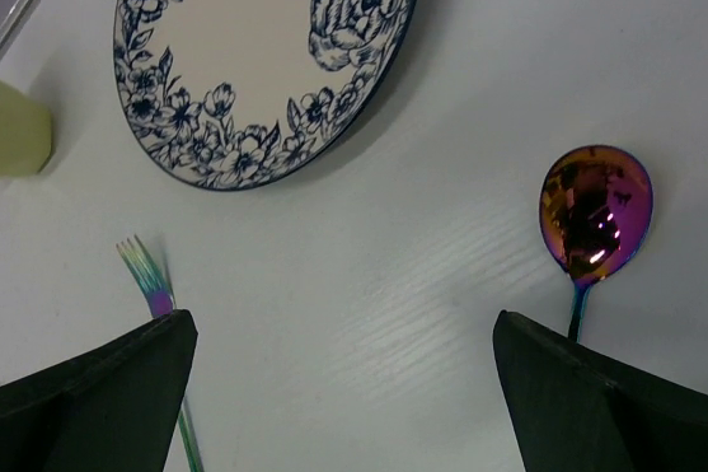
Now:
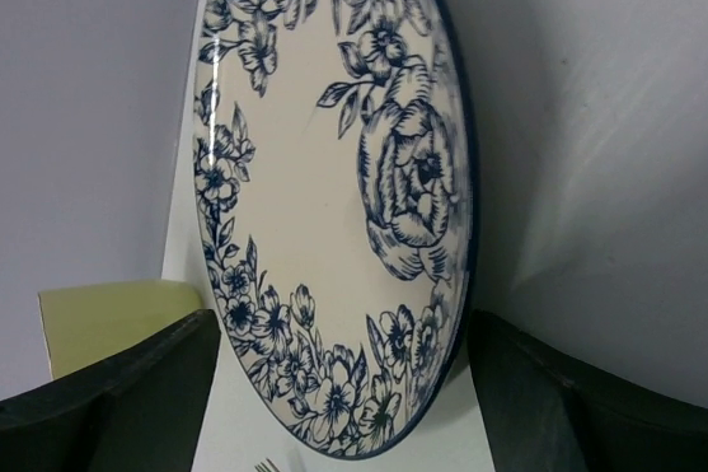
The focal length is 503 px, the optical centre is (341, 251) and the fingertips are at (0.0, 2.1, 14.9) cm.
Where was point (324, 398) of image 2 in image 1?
[230, 163]
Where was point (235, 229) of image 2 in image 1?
[152, 39]
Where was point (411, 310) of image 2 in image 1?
[332, 89]
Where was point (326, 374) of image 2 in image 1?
[233, 148]
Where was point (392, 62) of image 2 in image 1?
out of view
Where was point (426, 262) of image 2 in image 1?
[353, 58]
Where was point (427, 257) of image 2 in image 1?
[355, 54]
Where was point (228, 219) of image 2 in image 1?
[146, 29]
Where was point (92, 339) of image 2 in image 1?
out of view
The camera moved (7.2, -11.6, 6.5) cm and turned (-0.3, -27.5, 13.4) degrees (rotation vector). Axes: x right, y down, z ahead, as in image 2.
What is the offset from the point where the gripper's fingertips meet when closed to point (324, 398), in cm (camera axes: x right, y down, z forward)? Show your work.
Same point in image 1: (230, 163)
Lens distortion: small
Corrected for the turn = (230, 163) rotated by (0.3, 27.5, -13.4) degrees = (456, 160)
Parallax in y = 160 − 398 = -238 px
Pixels from centre = 160 − 251 = -91 px
Depth = (focal length × move down − pixels from centre × move ahead) ÷ parallax = (503 × (-11.6) − (-91) × 6.5) ÷ (-238) = (-5834.8 − (-591.5)) ÷ (-238) = -5243.3 ÷ (-238) = 22.0 cm
Right of the camera = (x − centre x) × depth ÷ focal length = (324 − 341) × 22.0 ÷ 503 = -0.7 cm
Down from the camera = (y − centre y) × depth ÷ focal length = (398 − 251) × 22.0 ÷ 503 = 6.4 cm
From the fingertips = (right, down, depth) − fingertips = (-0.7, 6.4, 22.0) − (0.0, 2.1, 14.9) = (-0.7, 4.3, 7.1) cm
If I closed now, would that point be between the fingertips? no
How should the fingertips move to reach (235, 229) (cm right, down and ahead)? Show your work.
Same point in image 1: (152, 39)
Lens distortion: small
Corrected for the turn = (152, 39) rotated by (0.3, 27.5, -13.4) degrees = (359, 71)
Parallax in y = 71 − 229 = -158 px
Pixels from centre = 71 − 251 = -180 px
Depth = (focal length × move down − pixels from centre × move ahead) ÷ parallax = (503 × (-11.6) − (-180) × 6.5) ÷ (-158) = (-5834.8 − (-1170)) ÷ (-158) = -4664.8 ÷ (-158) = 29.5 cm
Right of the camera = (x − centre x) × depth ÷ focal length = (235 − 341) × 29.5 ÷ 503 = -6.2 cm
Down from the camera = (y − centre y) × depth ÷ focal length = (229 − 251) × 29.5 ÷ 503 = -1.3 cm
From the fingertips = (right, down, depth) − fingertips = (-6.2, -1.3, 29.5) − (0.0, 2.1, 14.9) = (-6.2, -3.4, 14.6) cm
If I closed now, would that point be between the fingertips? no
